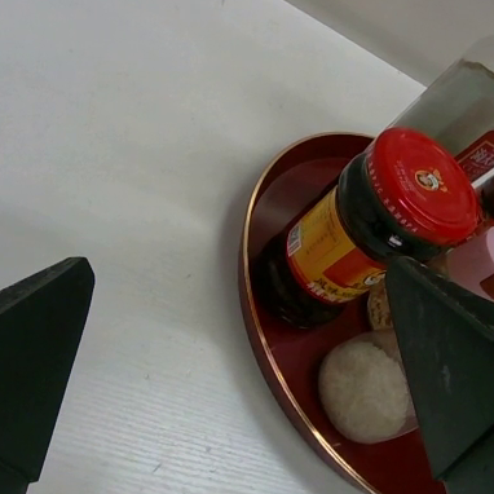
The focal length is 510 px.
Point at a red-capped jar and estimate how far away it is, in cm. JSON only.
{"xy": [401, 199], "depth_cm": 23.4}
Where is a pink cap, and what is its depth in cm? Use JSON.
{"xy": [493, 264], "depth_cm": 28.9}
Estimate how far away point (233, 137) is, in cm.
40.3
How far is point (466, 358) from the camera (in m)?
0.096
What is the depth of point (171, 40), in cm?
42.8
